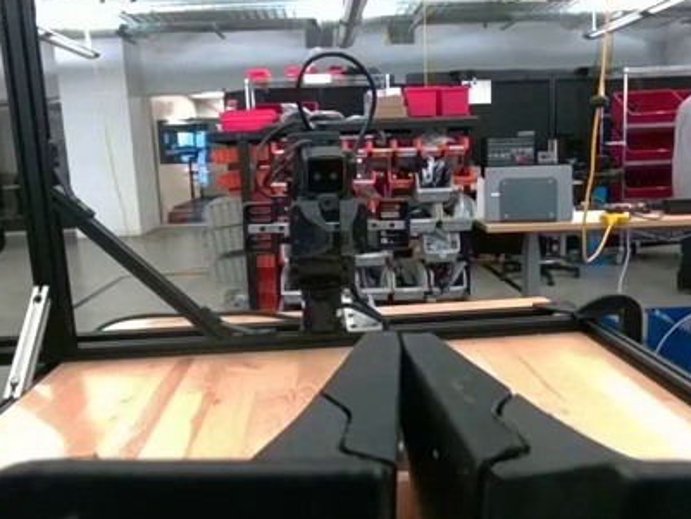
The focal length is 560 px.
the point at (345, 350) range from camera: 0.75m
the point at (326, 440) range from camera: 0.06m
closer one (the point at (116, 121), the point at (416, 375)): The point at (416, 375)
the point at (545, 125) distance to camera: 3.89m
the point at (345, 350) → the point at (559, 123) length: 3.66m
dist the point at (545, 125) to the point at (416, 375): 4.16m
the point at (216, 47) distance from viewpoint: 4.64m
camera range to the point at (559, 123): 3.91m
